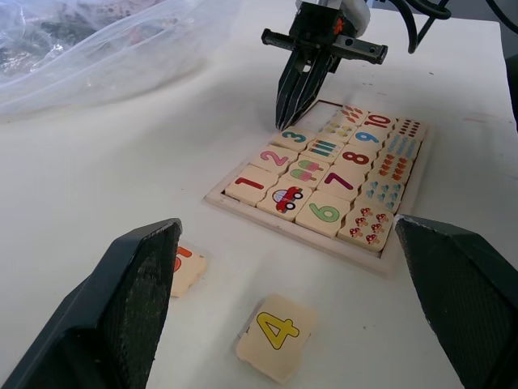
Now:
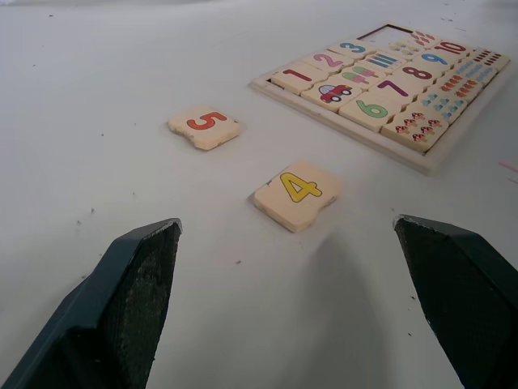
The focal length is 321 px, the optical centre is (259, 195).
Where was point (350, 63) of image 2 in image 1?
[295, 157]
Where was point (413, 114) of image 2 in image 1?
[362, 211]
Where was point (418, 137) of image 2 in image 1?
[371, 238]
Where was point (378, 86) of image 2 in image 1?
[325, 181]
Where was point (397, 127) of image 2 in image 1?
[351, 230]
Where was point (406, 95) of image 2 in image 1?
[351, 187]
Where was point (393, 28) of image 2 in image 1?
[324, 103]
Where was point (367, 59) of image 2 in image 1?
[309, 149]
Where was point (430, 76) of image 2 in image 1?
[367, 160]
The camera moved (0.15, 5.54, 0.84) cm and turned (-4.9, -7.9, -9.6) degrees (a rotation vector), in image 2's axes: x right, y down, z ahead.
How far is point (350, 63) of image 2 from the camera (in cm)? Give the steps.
Match in image 1: (295, 157)
Lens distortion: small
Without the rotation = (295, 157) rotated by (4.9, 7.9, 9.6) degrees = (350, 138)
Disparity in y = 138 − 63 = 75 px
Pixels from centre = 138 − 195 = -57 px
Depth = (focal length × move down − pixels from centre × move ahead) / disparity = (321 × 5.54 − (-57) × 0.84) / 75 = (1778.34 − (-47.88)) / 75 = 1826.22 / 75 = 24.3 cm
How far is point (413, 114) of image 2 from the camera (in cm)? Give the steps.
Match in image 1: (362, 211)
Lens distortion: small
Without the rotation = (362, 211) rotated by (4.9, 7.9, 9.6) degrees = (411, 205)
Disparity in y = 205 − 114 = 91 px
Pixels from centre = 205 − 195 = 10 px
Depth = (focal length × move down − pixels from centre × move ahead) / disparity = (321 × 5.54 − 10 × 0.84) / 91 = (1778.34 − 8.4) / 91 = 1769.94 / 91 = 19.4 cm
